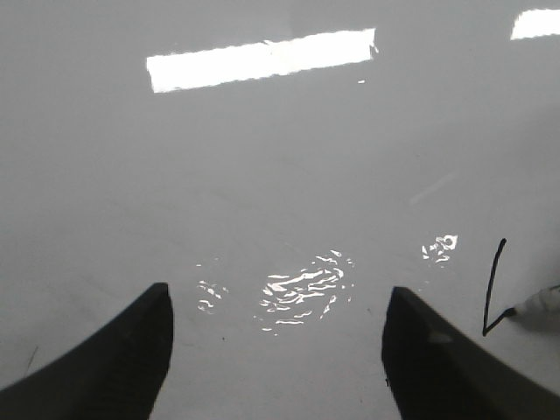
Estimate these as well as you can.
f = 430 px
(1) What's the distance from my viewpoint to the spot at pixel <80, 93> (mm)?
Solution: 239 millimetres.
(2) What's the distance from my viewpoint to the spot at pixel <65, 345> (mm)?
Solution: 218 millimetres.
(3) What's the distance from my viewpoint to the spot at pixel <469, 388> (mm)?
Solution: 72 millimetres.
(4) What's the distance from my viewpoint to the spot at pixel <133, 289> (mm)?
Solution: 230 millimetres.
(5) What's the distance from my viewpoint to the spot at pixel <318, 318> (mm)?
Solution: 249 millimetres.
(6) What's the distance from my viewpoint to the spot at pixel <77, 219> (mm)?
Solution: 229 millimetres.
